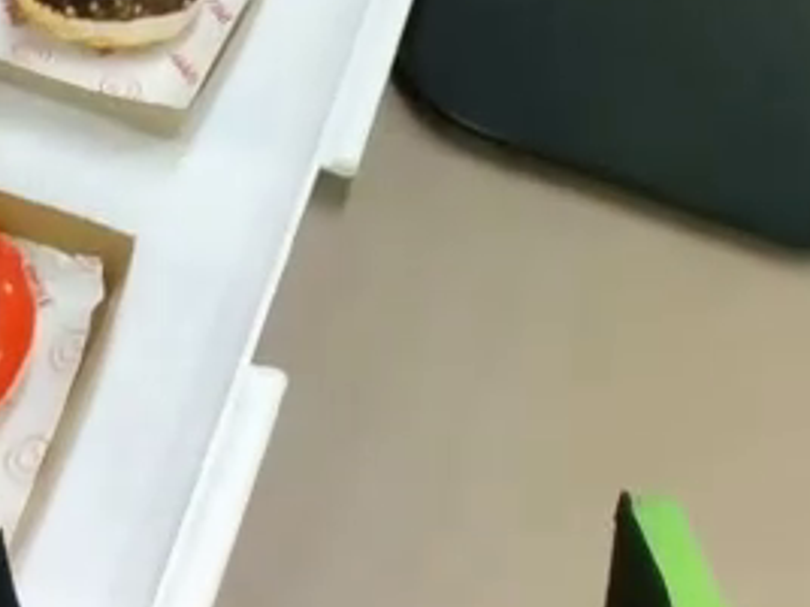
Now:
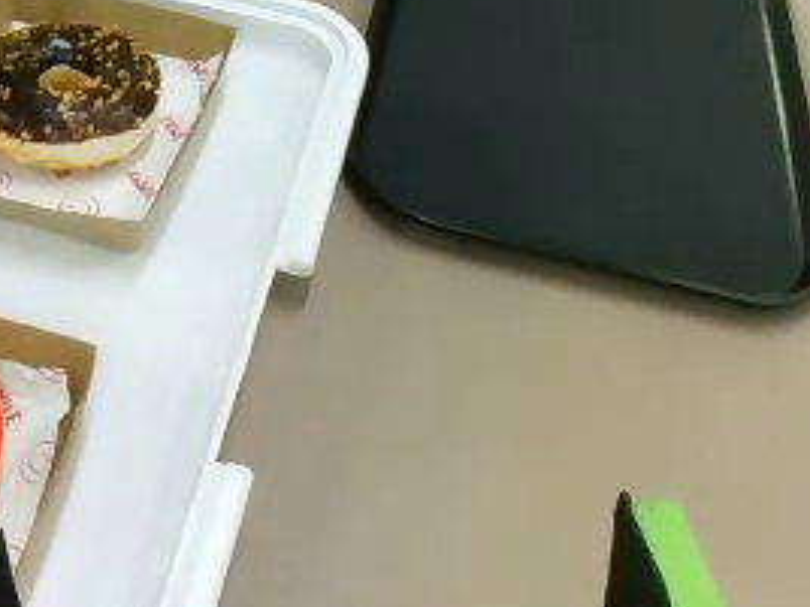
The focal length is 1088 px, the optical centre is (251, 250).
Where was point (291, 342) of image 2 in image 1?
[331, 240]
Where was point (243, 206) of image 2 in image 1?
[288, 98]
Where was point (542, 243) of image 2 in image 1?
[588, 159]
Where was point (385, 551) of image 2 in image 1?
[413, 464]
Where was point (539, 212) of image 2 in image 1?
[586, 127]
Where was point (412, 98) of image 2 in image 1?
out of view
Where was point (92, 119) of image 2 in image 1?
out of view
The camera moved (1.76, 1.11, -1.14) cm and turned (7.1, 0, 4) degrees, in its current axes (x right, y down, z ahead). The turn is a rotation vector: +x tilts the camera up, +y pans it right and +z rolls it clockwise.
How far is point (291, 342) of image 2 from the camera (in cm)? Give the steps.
Match in image 1: (331, 240)
Lens distortion: small
With the camera's turn undone = (331, 240) rotated by (-7.1, 0, -4) degrees = (335, 370)
Parallax in x = 335 − 291 = 44 px
Pixels from centre = 335 − 251 = 84 px
Depth = (focal length × move right − pixels from centre × move ahead) / parallax = (1088 × 1.76 − 84 × (-1.14)) / 44 = (1914.88 − (-95.76)) / 44 = 2010.64 / 44 = 45.7 cm
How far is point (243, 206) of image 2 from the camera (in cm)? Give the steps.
Match in image 1: (288, 98)
Lens distortion: small
With the camera's turn undone = (288, 98) rotated by (-7.1, 0, -4) degrees = (282, 232)
Parallax in x = 282 − 243 = 39 px
Pixels from centre = 282 − 251 = 31 px
Depth = (focal length × move right − pixels from centre × move ahead) / parallax = (1088 × 1.76 − 31 × (-1.14)) / 39 = (1914.88 − (-35.34)) / 39 = 1950.22 / 39 = 50.0 cm
